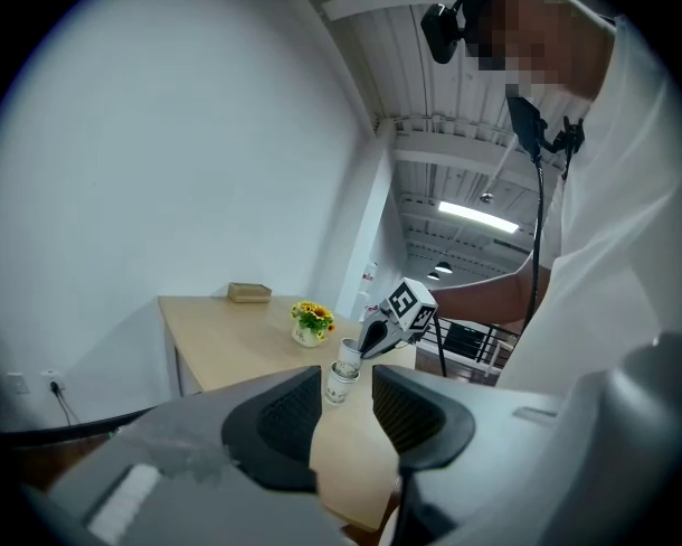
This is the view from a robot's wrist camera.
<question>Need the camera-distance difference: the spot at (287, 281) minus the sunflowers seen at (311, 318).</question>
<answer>65.0 centimeters.</answer>
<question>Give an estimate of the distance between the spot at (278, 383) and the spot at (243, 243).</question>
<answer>94.9 centimeters.</answer>
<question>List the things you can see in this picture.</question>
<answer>There are two stacked or nearly stacked cups, a pot of yellow flowers, a small tan box or basket, a wooden table, grippers, and a person in a white top.</answer>
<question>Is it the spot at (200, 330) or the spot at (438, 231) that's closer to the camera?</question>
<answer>The spot at (200, 330).</answer>
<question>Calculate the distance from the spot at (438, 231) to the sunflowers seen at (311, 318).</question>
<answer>399.8 centimeters.</answer>
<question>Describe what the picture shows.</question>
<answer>A person in a white top works at a light wooden table where a gripper holds a white cup at the top of another, with a pot of yellow flowers and a tan container nearby.</answer>
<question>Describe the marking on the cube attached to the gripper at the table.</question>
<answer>The white cube has black, blocky square marker patterns on its faces.</answer>
